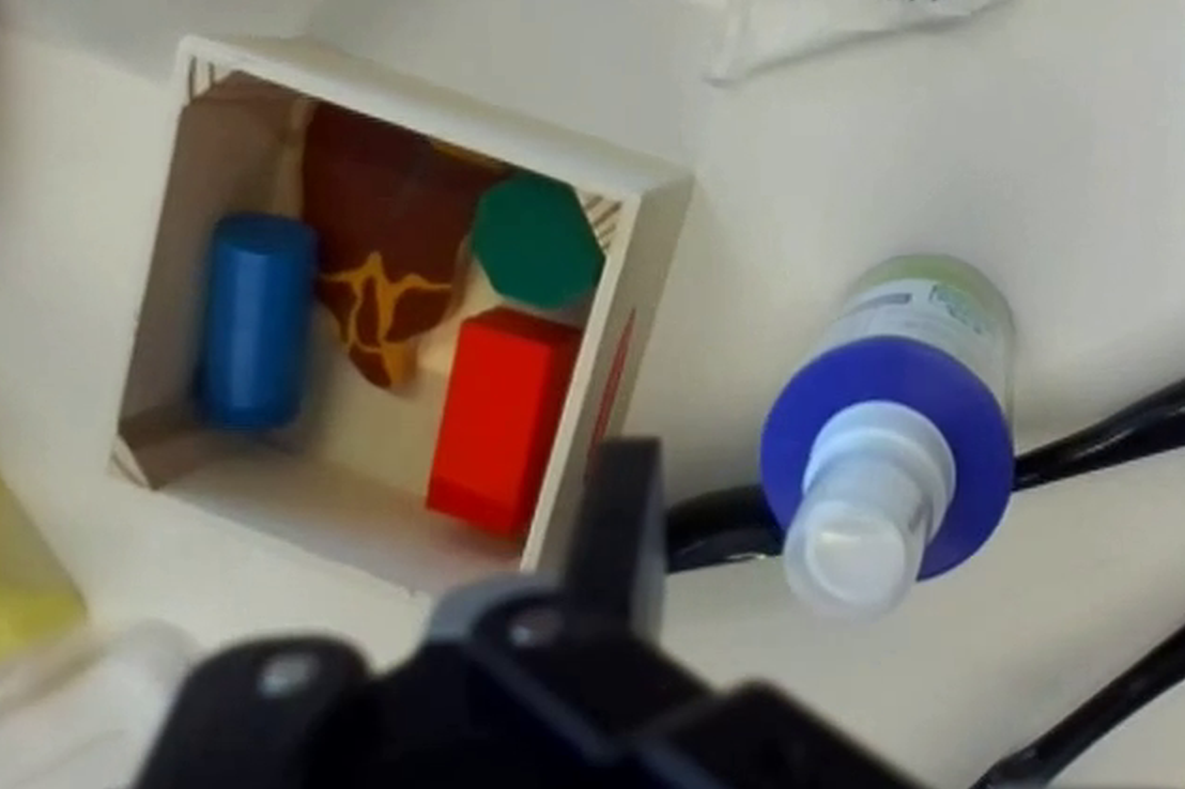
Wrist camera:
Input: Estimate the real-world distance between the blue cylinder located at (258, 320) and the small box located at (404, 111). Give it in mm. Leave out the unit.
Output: 90
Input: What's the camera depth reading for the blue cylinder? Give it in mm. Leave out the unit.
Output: 408
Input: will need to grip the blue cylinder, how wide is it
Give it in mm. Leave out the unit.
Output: 31
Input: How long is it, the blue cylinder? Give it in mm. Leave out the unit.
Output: 68
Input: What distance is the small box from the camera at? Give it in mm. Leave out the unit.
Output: 363
